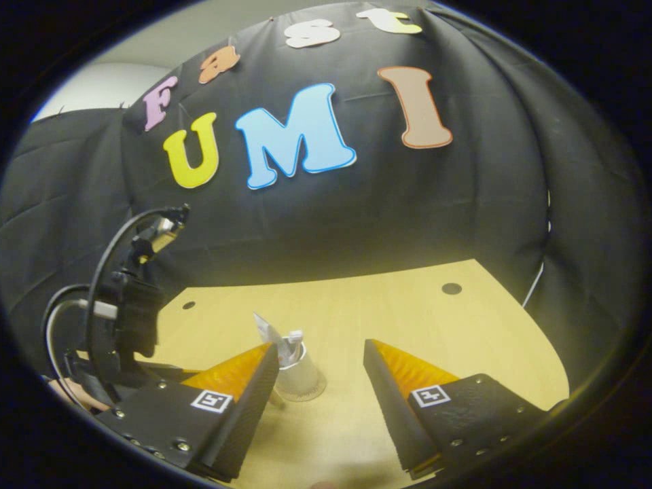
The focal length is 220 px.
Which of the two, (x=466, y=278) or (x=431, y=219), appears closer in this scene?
(x=466, y=278)

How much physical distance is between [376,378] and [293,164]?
59.7 cm

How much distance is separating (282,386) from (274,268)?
0.497 metres

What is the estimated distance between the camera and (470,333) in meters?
0.300

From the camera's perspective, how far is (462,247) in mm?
551

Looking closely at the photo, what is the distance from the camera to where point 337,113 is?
482mm

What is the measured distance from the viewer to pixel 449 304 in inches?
15.73

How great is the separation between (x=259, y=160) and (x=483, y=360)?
773 millimetres

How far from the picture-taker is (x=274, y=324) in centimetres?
47.7

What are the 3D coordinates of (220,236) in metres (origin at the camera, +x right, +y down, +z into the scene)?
(-0.385, -0.038, 0.734)

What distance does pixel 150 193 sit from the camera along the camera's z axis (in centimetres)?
77.5

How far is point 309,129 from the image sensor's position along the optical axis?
518 millimetres

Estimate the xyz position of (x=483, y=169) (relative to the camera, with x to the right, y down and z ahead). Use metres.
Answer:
(0.428, -0.234, 0.444)

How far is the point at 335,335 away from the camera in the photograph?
0.397 m

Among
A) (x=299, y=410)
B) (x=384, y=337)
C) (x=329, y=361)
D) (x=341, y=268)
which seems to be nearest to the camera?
(x=299, y=410)

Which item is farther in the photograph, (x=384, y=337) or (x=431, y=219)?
(x=431, y=219)

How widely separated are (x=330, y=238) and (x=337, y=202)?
4.78 inches

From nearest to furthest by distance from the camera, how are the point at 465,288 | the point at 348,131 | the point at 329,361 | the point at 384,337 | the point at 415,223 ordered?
1. the point at 329,361
2. the point at 384,337
3. the point at 465,288
4. the point at 348,131
5. the point at 415,223

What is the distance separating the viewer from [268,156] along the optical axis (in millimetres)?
594

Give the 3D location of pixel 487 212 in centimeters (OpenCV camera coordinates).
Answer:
(45.1, -10.4, 48.4)

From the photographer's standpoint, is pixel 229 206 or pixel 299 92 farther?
pixel 229 206

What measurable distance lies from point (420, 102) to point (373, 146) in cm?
20.7

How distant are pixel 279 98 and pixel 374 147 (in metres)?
0.352
